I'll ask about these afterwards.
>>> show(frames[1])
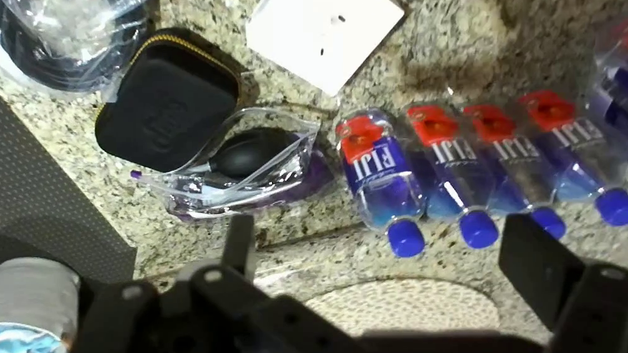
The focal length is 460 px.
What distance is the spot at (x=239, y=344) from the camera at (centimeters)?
9.5 cm
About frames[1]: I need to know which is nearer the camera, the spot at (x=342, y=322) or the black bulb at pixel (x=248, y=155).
the black bulb at pixel (x=248, y=155)
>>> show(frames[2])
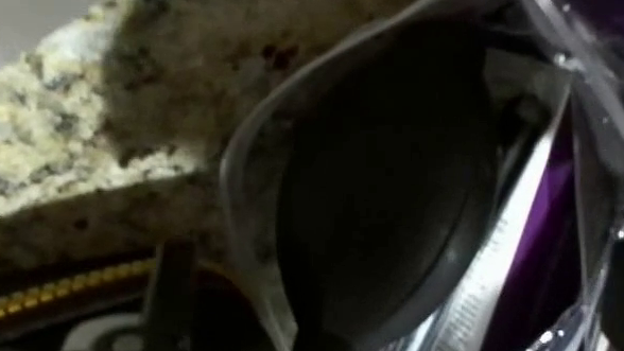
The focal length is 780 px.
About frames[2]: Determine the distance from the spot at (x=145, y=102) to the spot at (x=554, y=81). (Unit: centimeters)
10.0 cm
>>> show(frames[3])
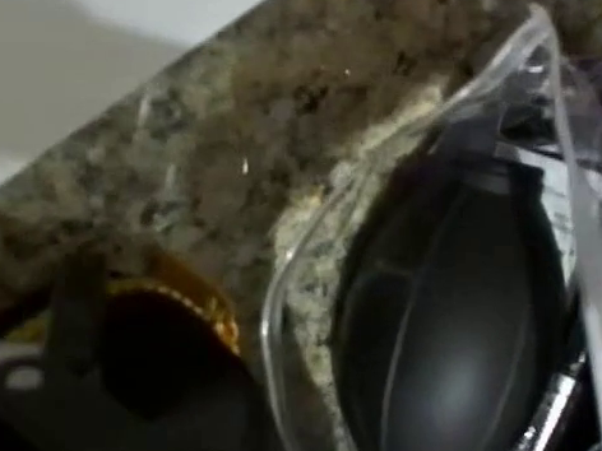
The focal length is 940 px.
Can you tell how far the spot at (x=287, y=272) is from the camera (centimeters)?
23.9 cm
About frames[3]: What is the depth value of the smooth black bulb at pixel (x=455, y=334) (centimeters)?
22.4 cm
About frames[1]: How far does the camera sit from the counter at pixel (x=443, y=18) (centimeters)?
45.8 cm
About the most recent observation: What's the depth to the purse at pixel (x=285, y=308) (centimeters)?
24.3 cm
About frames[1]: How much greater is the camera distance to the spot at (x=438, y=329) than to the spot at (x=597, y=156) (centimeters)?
22.5 cm
